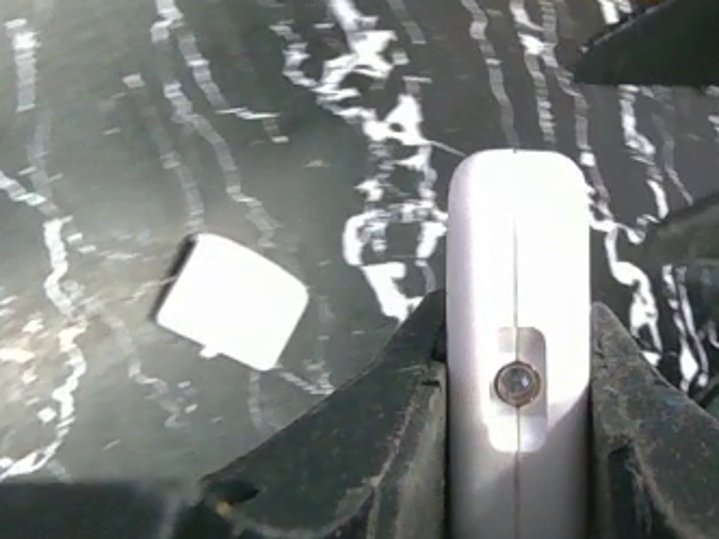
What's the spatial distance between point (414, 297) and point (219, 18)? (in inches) 5.6 in
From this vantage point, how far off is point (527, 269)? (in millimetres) 104 mm
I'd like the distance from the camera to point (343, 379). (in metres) 0.387 m
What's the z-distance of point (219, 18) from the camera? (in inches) 13.4 in
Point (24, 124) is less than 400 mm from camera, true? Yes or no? yes
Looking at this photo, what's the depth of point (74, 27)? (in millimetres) 312 mm
